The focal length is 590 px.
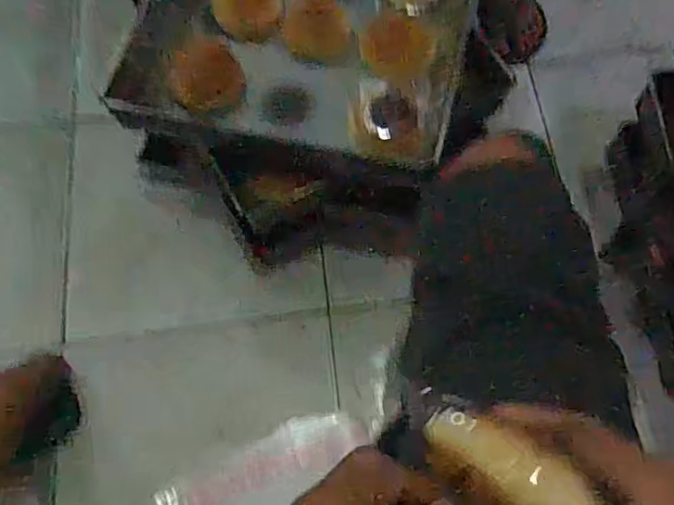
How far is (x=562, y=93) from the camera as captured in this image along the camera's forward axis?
104.3 centimetres

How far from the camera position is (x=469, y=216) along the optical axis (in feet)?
2.604

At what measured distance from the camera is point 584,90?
103.0 centimetres

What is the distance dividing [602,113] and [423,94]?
1.327ft

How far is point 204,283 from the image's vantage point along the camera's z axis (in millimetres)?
962

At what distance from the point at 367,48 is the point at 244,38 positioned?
179 mm

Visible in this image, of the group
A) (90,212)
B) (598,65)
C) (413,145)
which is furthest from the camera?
(598,65)

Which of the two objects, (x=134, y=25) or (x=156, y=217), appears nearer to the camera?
(x=134, y=25)

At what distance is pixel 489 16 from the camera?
1064mm

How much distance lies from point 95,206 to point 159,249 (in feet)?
0.377

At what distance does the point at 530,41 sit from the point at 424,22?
0.314 metres

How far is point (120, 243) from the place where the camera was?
91.0 cm

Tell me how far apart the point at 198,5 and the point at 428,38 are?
330 mm

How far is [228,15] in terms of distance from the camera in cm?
84.5

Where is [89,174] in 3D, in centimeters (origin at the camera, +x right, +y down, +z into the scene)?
(-36.0, -11.4, 87.1)

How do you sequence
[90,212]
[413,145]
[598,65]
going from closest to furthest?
[413,145] < [90,212] < [598,65]

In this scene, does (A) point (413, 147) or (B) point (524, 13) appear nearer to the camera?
(A) point (413, 147)

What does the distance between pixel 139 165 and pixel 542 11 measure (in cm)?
74.4

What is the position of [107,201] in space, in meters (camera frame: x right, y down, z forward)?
(-0.346, -0.077, 0.899)

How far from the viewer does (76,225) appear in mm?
879

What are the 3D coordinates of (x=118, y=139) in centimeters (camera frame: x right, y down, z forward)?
(-32.6, -16.9, 88.9)

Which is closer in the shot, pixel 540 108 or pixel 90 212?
pixel 90 212

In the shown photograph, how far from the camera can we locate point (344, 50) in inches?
33.85
